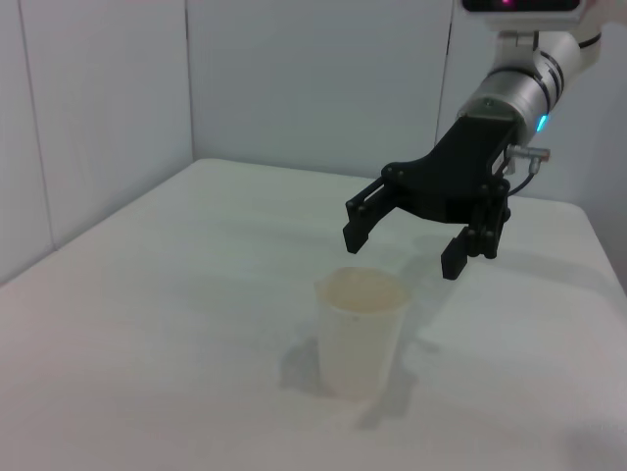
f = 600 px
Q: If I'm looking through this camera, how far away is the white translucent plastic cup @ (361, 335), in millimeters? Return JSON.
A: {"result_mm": 412}
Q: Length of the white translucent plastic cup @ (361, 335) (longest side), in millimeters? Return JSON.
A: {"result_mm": 99}
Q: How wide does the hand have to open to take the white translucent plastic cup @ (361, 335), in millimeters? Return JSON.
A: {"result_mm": 60}
